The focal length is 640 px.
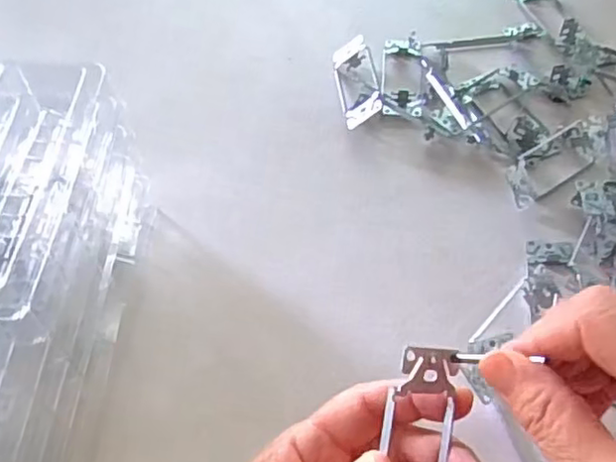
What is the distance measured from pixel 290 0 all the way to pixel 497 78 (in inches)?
9.29

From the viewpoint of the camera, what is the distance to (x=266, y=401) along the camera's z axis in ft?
1.35

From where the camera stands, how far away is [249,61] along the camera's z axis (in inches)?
23.85

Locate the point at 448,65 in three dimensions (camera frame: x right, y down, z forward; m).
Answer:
(0.129, -0.152, 0.589)

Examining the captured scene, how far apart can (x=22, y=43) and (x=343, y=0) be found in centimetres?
32.1

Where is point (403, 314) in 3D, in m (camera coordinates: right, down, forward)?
(0.066, 0.058, 0.443)

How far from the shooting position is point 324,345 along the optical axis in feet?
1.42

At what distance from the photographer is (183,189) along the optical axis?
0.51 meters

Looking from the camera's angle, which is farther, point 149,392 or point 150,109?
point 150,109

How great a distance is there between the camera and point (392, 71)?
600mm

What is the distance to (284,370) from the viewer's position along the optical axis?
0.43 metres

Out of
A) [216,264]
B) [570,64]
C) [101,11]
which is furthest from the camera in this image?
[101,11]

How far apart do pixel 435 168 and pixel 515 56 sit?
0.15 metres

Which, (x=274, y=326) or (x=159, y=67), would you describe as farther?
(x=159, y=67)

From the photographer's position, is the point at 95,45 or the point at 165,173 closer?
the point at 165,173

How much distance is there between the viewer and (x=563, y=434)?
22.5 cm

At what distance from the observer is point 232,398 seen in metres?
0.41

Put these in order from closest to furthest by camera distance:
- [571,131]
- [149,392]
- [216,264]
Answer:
[149,392]
[216,264]
[571,131]

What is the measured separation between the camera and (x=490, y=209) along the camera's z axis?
0.50 meters

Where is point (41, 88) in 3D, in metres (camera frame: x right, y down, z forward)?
(-0.176, -0.094, 0.423)

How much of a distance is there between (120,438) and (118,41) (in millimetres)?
400

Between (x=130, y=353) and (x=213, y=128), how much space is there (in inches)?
8.46

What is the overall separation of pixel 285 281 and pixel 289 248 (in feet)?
0.09
